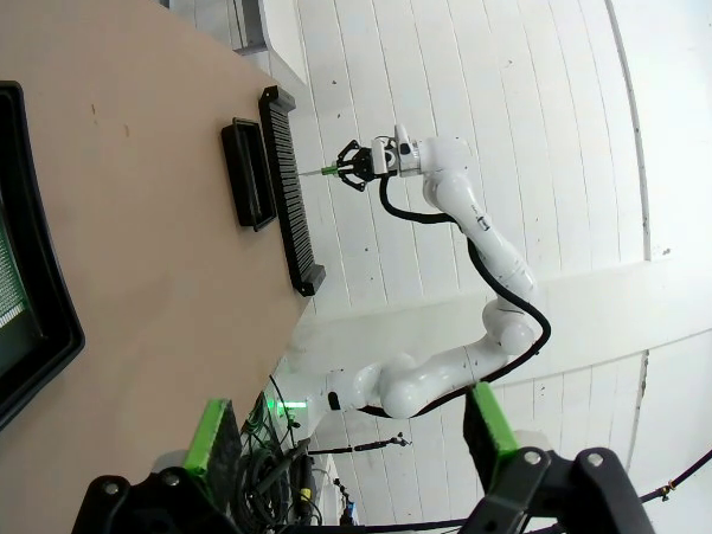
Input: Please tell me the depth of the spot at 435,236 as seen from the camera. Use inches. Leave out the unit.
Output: 83.2
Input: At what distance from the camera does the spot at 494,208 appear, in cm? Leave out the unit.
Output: 208.4
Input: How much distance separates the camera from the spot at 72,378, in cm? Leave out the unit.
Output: 26.8
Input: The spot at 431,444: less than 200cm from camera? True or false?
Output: false
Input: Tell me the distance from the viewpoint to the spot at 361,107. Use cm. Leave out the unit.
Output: 204.3
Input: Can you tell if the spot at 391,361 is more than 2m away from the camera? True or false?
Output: false
